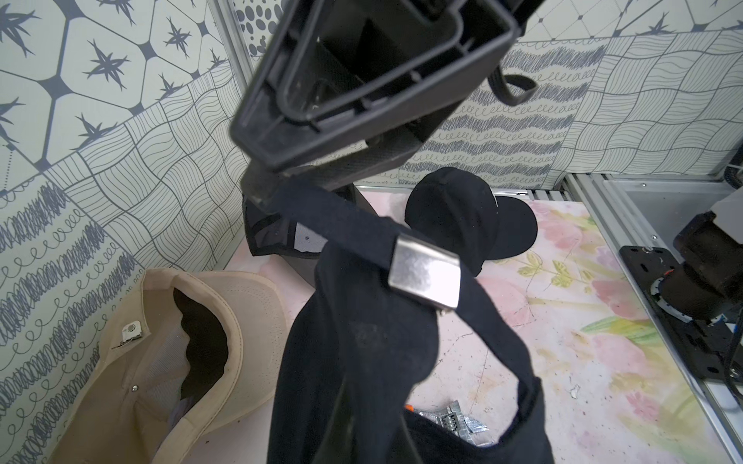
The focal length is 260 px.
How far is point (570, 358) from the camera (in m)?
0.352
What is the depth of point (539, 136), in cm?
56.6
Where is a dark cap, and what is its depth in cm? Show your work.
Pixel: (483, 226)
Edge pixels: (421, 179), (519, 254)
Size in the image = sqrt((519 - 421)^2 + (254 - 179)^2) = 123 px
Actual size ≈ 21.7 cm
Distance from the camera = focal length * actual size / size in the image = 260 * 21.7 / 123 = 45.9 cm
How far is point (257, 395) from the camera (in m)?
0.326
